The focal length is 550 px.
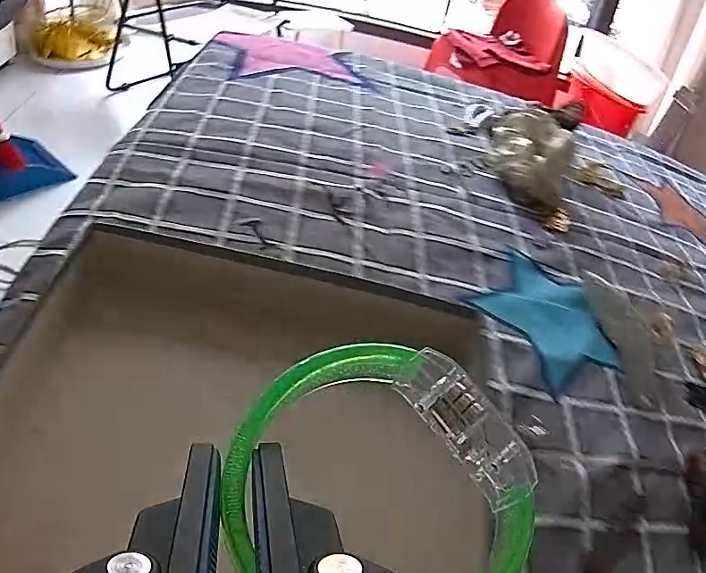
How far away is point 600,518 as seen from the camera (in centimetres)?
25.1

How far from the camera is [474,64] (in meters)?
1.612

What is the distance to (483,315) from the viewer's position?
338 mm

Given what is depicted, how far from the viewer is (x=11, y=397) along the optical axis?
0.206 metres

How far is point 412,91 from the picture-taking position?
588 millimetres

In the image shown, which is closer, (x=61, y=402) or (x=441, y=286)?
(x=61, y=402)

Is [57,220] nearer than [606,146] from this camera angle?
Yes

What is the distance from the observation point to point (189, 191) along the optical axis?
357 millimetres

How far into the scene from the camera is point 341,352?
137 millimetres

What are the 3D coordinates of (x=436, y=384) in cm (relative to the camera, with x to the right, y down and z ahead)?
(2.2, 2.4, 13.9)

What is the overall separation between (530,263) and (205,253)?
238 mm

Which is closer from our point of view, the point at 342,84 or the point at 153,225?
the point at 153,225

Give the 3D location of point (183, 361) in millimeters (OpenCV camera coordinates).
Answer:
(-80, 36, 253)

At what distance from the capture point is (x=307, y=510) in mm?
98

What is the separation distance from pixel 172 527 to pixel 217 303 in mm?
195

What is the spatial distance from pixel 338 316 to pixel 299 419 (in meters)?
0.061

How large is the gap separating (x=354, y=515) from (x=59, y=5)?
7.127ft

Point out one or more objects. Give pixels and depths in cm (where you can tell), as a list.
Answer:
- shallow beige box (89, 423): 21.5 cm
- green bangle (322, 365)
